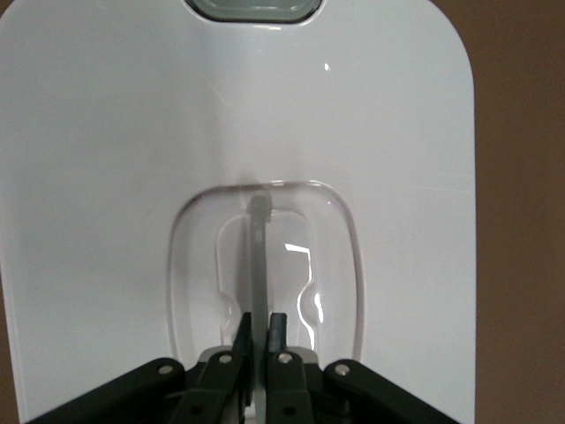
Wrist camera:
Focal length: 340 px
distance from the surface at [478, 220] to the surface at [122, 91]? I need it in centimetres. 35.4 centimetres
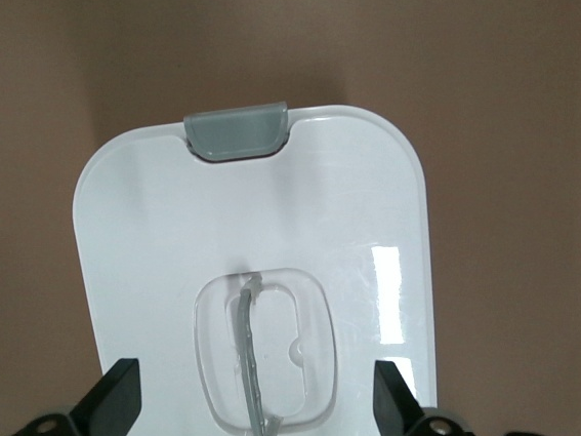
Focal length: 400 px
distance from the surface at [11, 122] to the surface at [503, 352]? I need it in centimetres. 58.3 centimetres
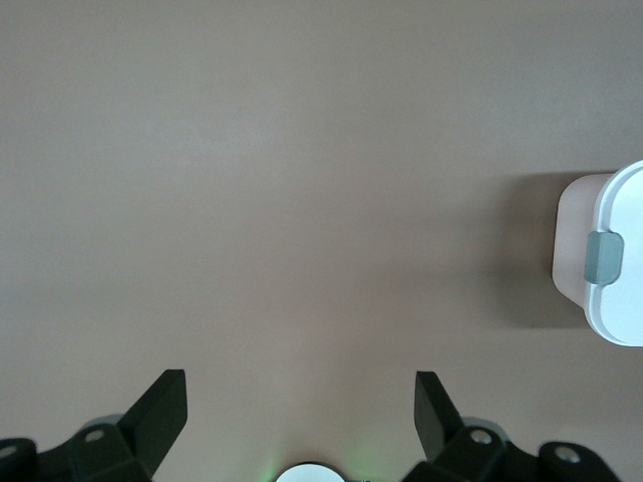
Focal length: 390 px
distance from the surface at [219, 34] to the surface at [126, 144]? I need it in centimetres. 22.6 centimetres
